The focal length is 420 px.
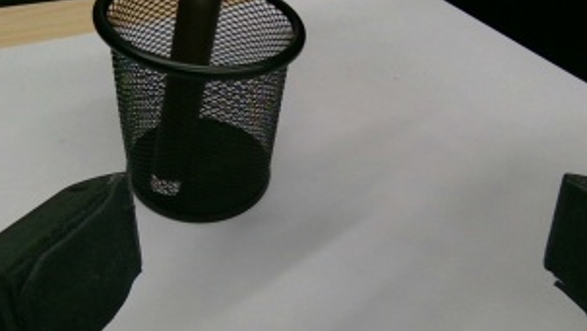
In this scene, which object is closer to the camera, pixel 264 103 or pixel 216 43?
pixel 264 103

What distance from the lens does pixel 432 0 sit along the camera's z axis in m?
0.531

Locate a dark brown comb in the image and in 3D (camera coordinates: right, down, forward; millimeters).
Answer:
(186, 80), at (-41, -33, 168)

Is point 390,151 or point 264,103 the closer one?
point 264,103

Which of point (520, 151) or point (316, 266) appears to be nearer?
point (316, 266)

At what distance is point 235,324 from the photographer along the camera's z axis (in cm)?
19.4

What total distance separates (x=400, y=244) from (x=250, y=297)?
0.094m

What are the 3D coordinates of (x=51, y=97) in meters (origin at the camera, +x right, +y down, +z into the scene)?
(-0.157, -0.044, 0.284)

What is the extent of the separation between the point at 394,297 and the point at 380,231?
1.71 inches

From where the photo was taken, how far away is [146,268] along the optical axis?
207 mm

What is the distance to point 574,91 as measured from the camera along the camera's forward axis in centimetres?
42.4

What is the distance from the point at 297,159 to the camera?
0.922 ft

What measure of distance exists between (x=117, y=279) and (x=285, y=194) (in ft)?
0.589

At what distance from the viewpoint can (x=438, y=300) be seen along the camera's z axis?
221 mm

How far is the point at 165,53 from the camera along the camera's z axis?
0.238 meters

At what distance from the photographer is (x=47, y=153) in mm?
250

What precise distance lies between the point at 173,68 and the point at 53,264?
113 millimetres

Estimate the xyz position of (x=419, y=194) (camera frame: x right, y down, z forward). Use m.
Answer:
(0.085, 0.020, 0.277)
